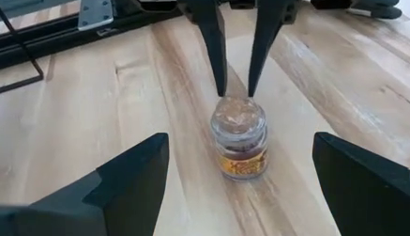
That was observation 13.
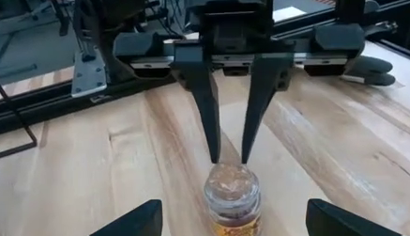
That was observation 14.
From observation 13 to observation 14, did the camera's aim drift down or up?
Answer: up
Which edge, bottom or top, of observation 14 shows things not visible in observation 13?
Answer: top
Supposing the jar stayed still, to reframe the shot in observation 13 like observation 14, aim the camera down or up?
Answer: up
